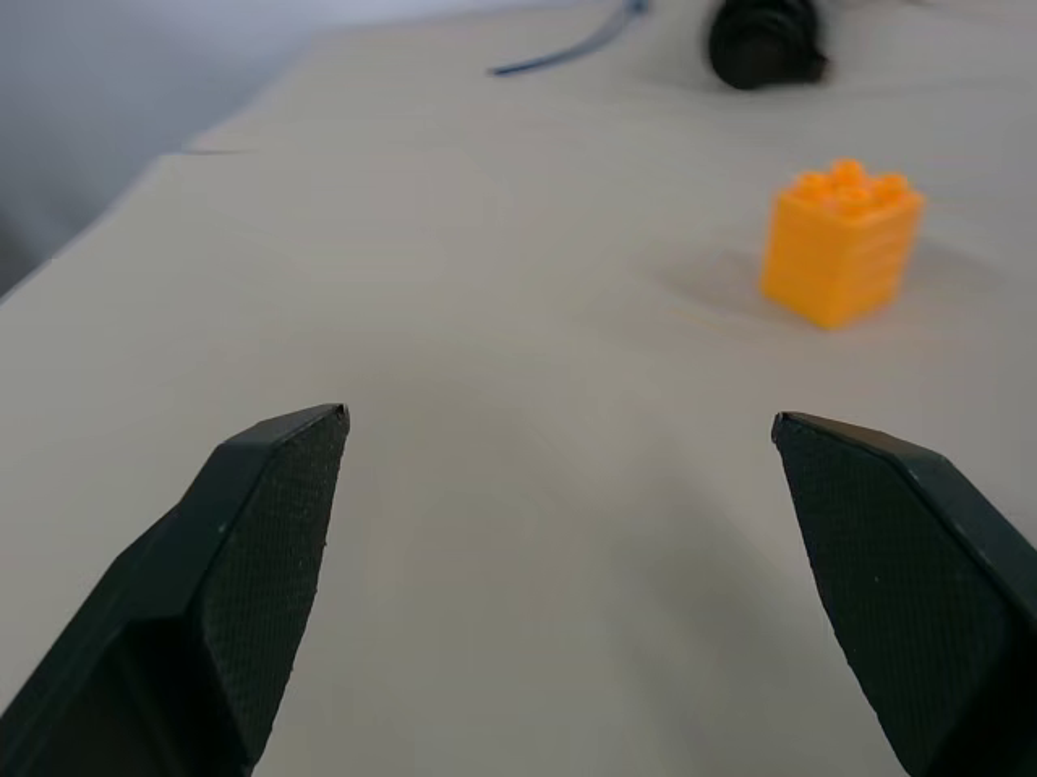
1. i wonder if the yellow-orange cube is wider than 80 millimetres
no
